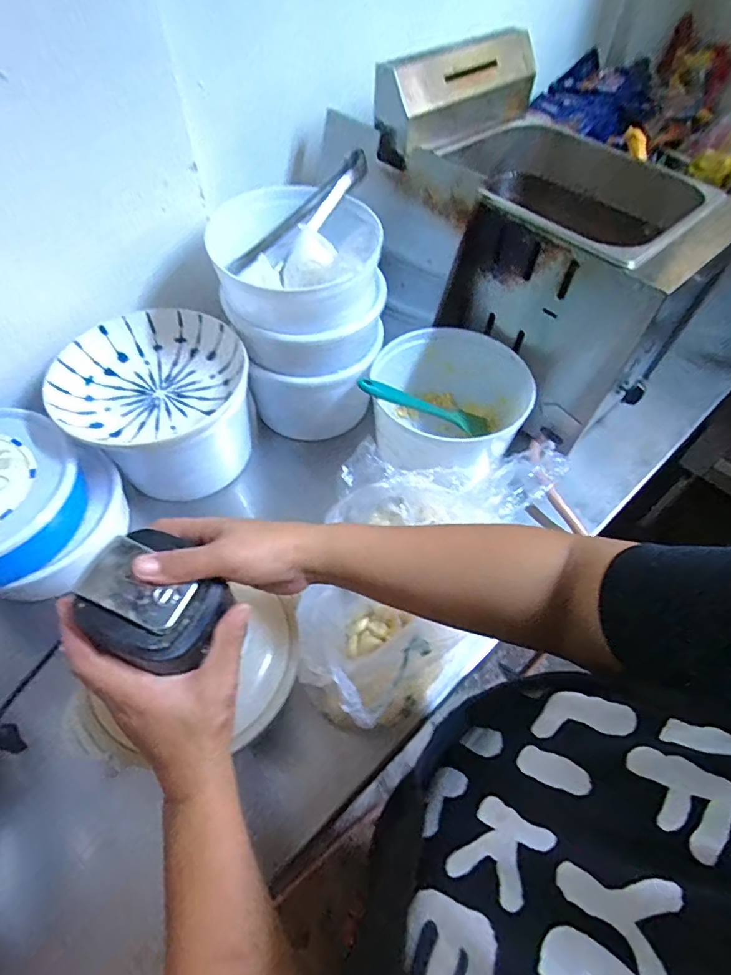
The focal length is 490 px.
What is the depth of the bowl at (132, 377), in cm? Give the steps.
Edges: (43, 406), (245, 351)
Physical size ~ 25.3 cm
Size in the image = sqrt((245 - 43)**2 + (406 - 351)**2) = 209 px
Depth = focal length * physical size / size in the image = 490 * 25.3 / 209 = 59.3 cm
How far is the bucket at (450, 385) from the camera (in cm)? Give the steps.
Edges: (373, 400), (535, 400)
Physical size ~ 22.9 cm
Size in the image = 535 - 373 = 162 px
Depth = focal length * physical size / size in the image = 490 * 22.9 / 162 = 69.3 cm
